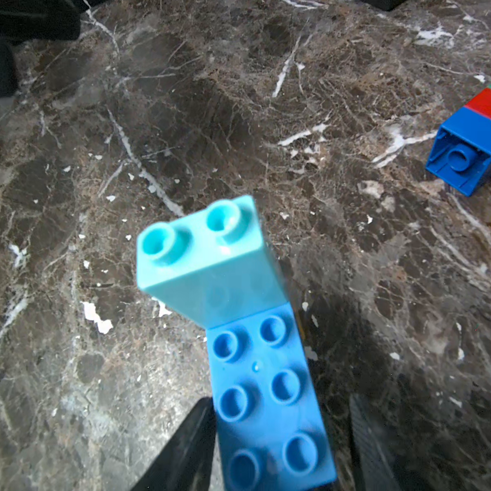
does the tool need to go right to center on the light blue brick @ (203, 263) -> no
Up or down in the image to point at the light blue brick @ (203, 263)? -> up
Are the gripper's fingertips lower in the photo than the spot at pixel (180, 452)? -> no
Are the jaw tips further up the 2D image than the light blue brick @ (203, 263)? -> no
